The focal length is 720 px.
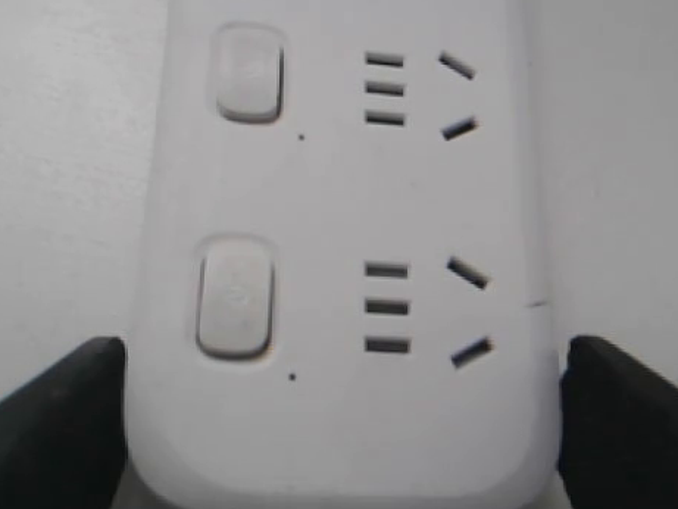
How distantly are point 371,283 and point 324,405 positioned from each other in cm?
2.2

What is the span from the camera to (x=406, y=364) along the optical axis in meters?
0.118

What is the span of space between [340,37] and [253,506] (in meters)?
0.084

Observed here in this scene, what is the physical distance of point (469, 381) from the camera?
119 mm

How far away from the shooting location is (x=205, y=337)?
0.377 ft

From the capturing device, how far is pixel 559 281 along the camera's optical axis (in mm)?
157

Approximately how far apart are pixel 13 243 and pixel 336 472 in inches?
3.06

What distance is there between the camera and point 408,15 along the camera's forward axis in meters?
0.141

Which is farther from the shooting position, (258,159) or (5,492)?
(258,159)

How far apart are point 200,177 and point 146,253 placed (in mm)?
16

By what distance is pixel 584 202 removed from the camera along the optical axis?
16.4 centimetres

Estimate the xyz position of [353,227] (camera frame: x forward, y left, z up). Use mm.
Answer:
(124, -3, 5)

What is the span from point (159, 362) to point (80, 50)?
0.080 metres

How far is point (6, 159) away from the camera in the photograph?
0.146 meters

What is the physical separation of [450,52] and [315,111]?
31mm

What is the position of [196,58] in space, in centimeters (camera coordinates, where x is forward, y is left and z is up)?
(13.1, 2.6, 3.6)

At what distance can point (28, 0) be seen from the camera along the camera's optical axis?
0.158 m

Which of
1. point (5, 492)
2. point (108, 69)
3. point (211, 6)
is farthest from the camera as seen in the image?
point (108, 69)

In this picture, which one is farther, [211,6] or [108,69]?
[108,69]

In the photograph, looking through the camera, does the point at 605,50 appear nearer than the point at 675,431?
No

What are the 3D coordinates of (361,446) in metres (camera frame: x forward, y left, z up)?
(0.113, -0.003, -0.030)

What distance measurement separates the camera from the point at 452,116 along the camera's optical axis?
135 millimetres

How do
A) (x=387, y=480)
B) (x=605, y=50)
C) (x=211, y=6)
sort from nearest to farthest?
1. (x=387, y=480)
2. (x=211, y=6)
3. (x=605, y=50)
